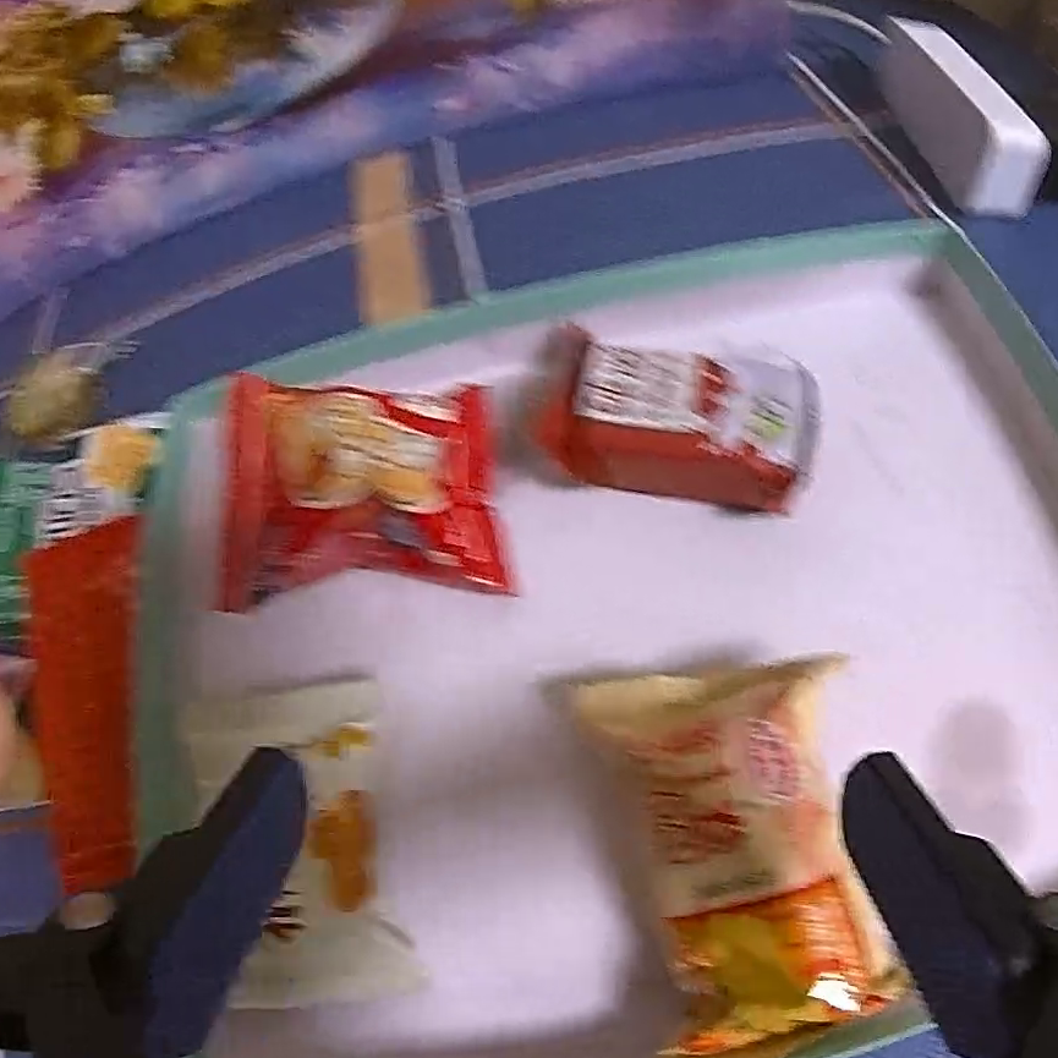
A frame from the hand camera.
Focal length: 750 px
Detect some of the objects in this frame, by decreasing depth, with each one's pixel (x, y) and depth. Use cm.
- white rectangular box: [985, 152]; 24.5 cm
- red snack packet: [82, 588]; 21.4 cm
- red snack packet: [740, 433]; 20.3 cm
- red snack packet: [324, 482]; 18.6 cm
- orange yellow snack package: [328, 937]; 16.1 cm

